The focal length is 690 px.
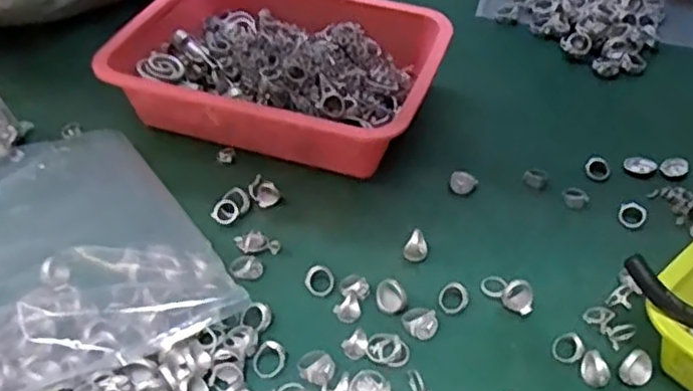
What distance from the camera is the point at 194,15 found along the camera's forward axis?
2.382 ft

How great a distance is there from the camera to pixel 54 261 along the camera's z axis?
546mm

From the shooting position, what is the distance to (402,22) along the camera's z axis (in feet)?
2.35

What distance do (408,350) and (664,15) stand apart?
23.57 inches

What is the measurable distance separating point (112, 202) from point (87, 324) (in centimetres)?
14.2

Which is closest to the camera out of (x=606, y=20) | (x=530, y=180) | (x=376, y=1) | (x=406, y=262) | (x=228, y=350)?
(x=228, y=350)

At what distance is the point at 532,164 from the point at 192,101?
12.83 inches

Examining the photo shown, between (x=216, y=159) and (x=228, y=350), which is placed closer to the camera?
(x=228, y=350)

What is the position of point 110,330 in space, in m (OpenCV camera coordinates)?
(-0.171, 0.098, 0.512)

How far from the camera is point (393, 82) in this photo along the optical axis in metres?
0.70

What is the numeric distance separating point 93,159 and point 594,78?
53.5 cm

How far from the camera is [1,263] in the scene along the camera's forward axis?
22.17 inches

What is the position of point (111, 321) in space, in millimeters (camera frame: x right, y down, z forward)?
(-171, 92, 513)

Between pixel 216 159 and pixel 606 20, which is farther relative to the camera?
pixel 606 20

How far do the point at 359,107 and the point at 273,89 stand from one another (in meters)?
0.08

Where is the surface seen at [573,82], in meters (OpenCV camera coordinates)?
(0.256, -0.127, 0.765)

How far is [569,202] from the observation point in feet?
2.03

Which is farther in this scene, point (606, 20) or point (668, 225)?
point (606, 20)

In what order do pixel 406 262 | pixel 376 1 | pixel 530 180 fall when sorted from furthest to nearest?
pixel 376 1, pixel 530 180, pixel 406 262

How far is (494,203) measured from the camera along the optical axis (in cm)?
62.5

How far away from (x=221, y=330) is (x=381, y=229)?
16.3 cm

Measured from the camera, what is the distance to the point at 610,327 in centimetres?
51.5

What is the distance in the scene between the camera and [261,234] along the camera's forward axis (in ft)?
1.92
